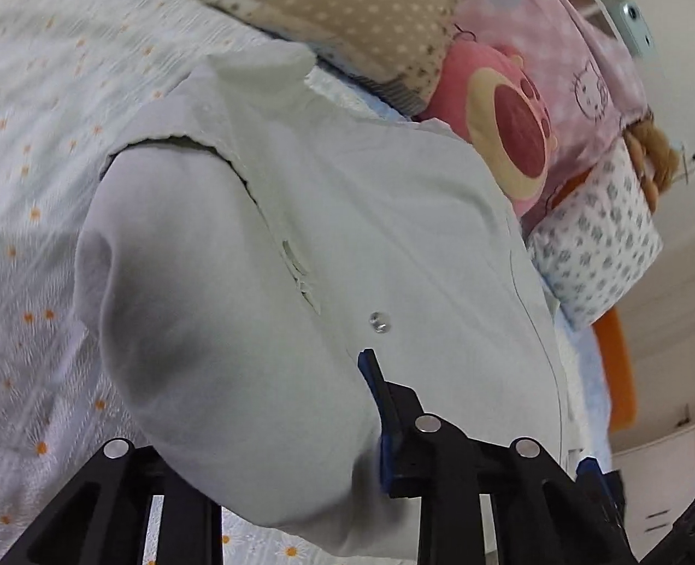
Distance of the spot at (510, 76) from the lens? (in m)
Its depth is about 0.441 m.
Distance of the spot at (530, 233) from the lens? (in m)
Its depth is about 0.722 m.
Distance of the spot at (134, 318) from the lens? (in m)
Its depth is about 0.057 m.
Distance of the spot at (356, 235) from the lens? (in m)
Its depth is about 0.216 m.
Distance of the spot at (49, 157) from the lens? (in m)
Its depth is about 0.113 m.
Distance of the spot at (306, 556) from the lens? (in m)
Its depth is about 0.116 m.
